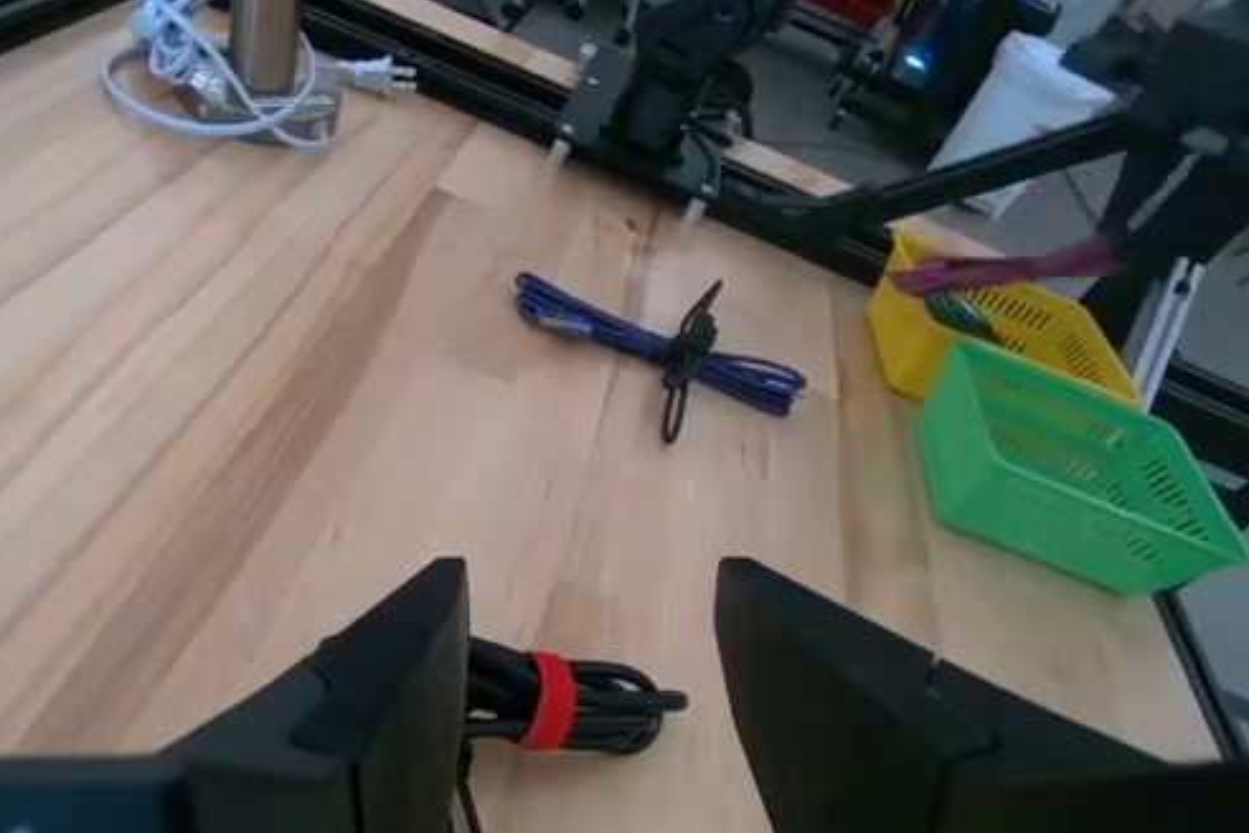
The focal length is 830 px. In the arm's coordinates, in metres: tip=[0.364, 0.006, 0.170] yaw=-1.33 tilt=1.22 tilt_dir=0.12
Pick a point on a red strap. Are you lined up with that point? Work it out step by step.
Red strap: at (559, 694)
Going straight down, the gripper lands: below the picture
Error right in the picture ≈ 0.045 m
Error up in the picture ≈ 0.075 m
Picture right, in the arm's axes = (cos(yaw), sin(yaw)) = (cos(-1.33), sin(-1.33)) = (0.238, -0.971)
Picture up, in the arm's axes = (-sin(yaw), cos(yaw)) = (0.971, 0.238)
Move = error right × picture right + error up × picture up = 0.045 × (0.238, -0.971) + 0.075 × (0.971, 0.238) = (0.084, -0.026) m
Goal = tip + move = (0.364, 0.006) + (0.084, -0.026) = (0.448, -0.020) m
Length of the move = √(0.084² + (-0.026)²) = 0.088 m
Lined up (within 0.02 m)? 0.088 ≥ 0.02, so no
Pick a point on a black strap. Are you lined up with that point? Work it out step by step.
Black strap: at (689, 346)
Going straight down, the gripper lands: below the picture
Error right in the picture ≈ 0.128 m
Error up in the picture ≈ 0.312 m
Picture right, in the arm's axes = (cos(yaw), sin(yaw)) = (cos(-1.33), sin(-1.33)) = (0.238, -0.971)
Picture up, in the arm's axes = (-sin(yaw), cos(yaw)) = (0.971, 0.238)
Move = error right × picture right + error up × picture up = 0.128 × (0.238, -0.971) + 0.312 × (0.971, 0.238) = (0.333, -0.050) m
Goal = tip + move = (0.364, 0.006) + (0.333, -0.050) = (0.697, -0.044) m
Length of the move = √(0.333² + (-0.050)²) = 0.337 m
Lined up (within 0.02 m)? 0.337 ≥ 0.02, so no
